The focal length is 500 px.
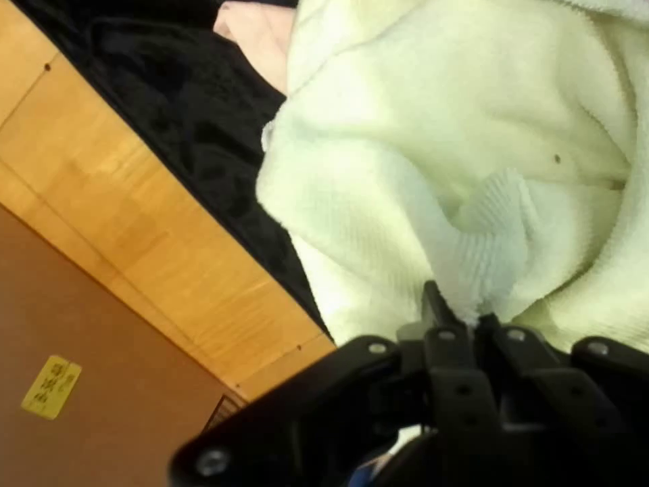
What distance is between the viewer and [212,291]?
1.481ft

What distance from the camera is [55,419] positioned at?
37.3 centimetres

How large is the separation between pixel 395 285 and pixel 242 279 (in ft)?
0.939

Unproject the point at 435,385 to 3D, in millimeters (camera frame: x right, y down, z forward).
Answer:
(22, 28, 97)

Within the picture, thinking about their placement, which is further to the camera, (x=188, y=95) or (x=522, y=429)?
(x=188, y=95)

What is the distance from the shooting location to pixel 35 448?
1.157ft

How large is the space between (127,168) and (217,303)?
13.7cm

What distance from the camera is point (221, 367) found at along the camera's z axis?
1.606 feet

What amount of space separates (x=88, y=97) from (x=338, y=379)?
14.60 inches

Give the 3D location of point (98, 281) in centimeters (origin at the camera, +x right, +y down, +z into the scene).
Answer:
(-20.8, 3.5, 47.7)

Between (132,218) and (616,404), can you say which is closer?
(616,404)

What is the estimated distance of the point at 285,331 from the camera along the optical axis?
450 mm

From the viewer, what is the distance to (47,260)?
1.501ft

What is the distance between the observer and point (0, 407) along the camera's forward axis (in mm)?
356

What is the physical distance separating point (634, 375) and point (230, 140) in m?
0.325

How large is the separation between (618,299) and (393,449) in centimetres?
8.4

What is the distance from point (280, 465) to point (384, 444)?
0.139 feet

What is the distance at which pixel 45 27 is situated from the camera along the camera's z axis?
0.376m

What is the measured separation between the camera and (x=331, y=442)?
109mm

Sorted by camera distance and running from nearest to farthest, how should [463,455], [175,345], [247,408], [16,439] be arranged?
[463,455] → [247,408] → [16,439] → [175,345]

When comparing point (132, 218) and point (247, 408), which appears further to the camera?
point (132, 218)

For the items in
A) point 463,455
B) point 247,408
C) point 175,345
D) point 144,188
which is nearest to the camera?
point 463,455

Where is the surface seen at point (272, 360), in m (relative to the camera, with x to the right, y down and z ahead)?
(-0.049, 0.110, 0.469)
